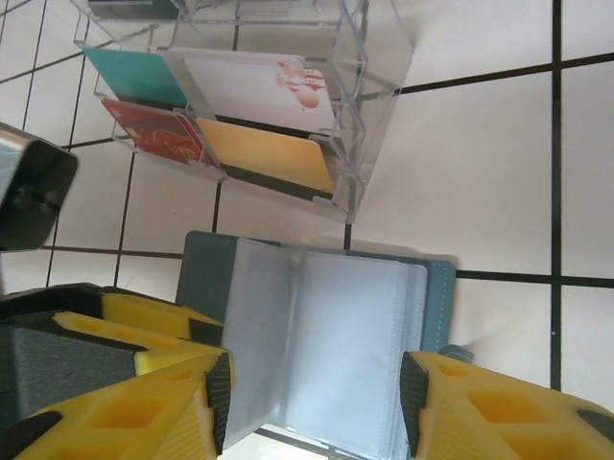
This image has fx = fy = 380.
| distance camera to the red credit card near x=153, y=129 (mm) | 253 |
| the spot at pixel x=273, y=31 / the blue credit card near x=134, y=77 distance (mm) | 98 |
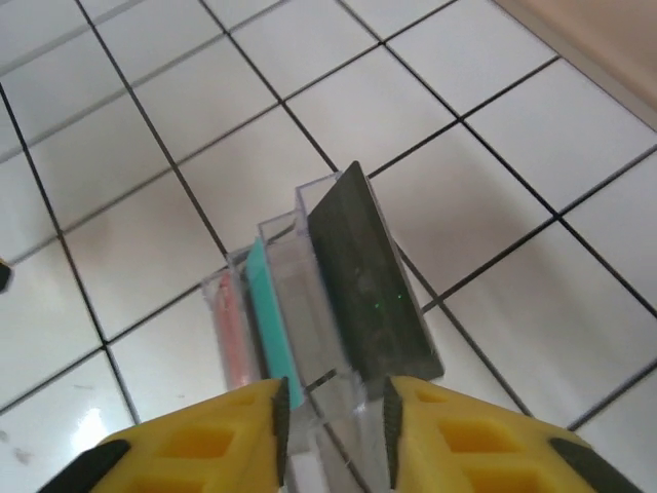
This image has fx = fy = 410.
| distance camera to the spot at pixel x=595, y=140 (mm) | 284 |
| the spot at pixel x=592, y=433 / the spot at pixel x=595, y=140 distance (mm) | 195 |
